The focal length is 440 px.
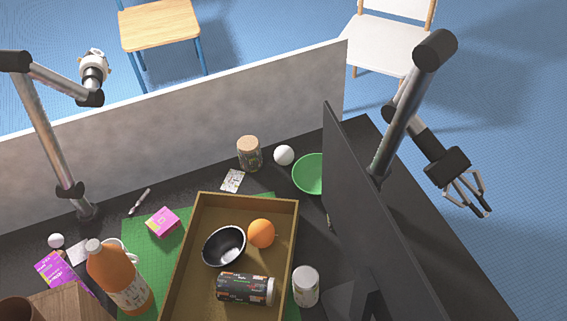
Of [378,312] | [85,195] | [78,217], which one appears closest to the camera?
[378,312]

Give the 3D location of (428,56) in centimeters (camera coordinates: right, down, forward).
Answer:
(26.3, -18.8, 79.9)

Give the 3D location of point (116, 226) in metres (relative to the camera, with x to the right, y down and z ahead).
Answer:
(-0.508, 0.200, 1.343)

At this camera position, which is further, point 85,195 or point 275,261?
point 85,195

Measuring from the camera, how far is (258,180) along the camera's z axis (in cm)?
142.3

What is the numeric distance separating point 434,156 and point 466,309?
0.438m

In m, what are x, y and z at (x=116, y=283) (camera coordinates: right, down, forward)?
(-0.384, 0.281, 1.015)

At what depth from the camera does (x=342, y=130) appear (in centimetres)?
85.5

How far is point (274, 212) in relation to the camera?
133.8 cm

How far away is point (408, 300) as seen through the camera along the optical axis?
0.746 metres

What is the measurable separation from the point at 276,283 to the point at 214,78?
68.7 cm

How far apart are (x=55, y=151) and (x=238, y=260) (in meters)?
0.555

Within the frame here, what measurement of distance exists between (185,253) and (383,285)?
0.592 metres

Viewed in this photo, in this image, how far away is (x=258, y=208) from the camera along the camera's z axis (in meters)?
1.334

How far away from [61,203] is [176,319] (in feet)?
2.442

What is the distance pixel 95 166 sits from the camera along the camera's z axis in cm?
154.1

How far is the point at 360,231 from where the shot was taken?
0.913 m

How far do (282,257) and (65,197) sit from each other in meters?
0.629

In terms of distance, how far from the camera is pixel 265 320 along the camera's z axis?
1.137 m

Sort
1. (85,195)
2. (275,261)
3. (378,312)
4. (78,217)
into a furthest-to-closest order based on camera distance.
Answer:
1. (85,195)
2. (78,217)
3. (275,261)
4. (378,312)

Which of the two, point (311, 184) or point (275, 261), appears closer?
point (275, 261)

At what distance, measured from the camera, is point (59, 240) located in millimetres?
1285

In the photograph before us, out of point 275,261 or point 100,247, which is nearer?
point 100,247
